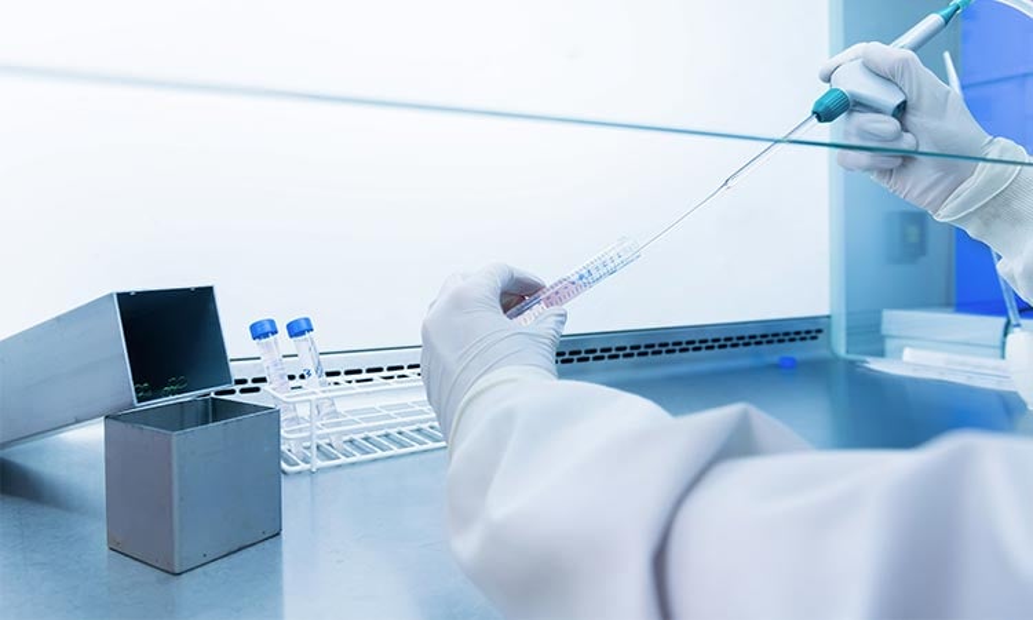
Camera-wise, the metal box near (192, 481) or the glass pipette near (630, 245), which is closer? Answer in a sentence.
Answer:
Comparing how far the metal box near (192, 481) and the glass pipette near (630, 245) are from the camera, the nearer is the metal box.
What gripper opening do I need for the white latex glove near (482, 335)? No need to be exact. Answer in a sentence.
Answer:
Measured across, the white latex glove near (482, 335) comes to 9 cm.
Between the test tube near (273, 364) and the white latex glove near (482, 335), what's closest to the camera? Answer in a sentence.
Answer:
The test tube near (273, 364) and the white latex glove near (482, 335) differ in depth, and the closer of them is the white latex glove.
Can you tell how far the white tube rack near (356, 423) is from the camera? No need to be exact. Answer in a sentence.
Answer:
From the viewpoint of this photo, the white tube rack near (356, 423) is 75 cm away.
